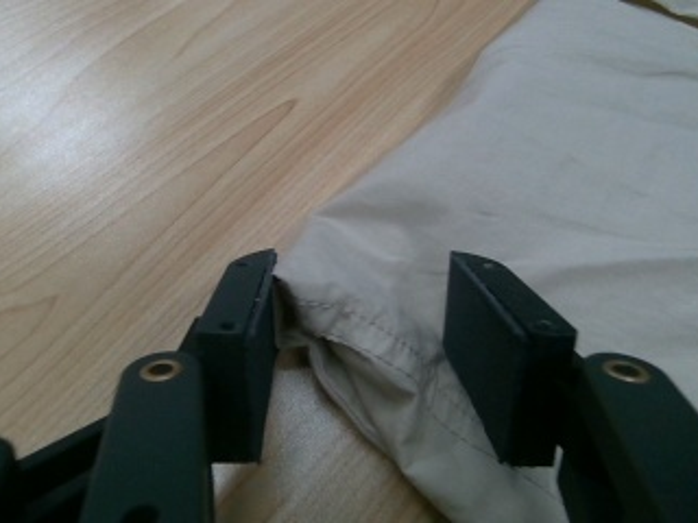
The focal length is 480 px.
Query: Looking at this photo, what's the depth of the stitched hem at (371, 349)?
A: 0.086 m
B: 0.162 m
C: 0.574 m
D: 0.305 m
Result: A
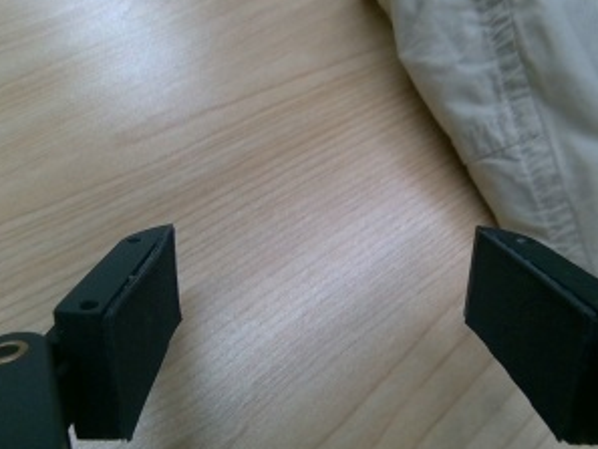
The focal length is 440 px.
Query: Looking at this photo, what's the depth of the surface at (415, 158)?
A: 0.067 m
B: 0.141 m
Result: B
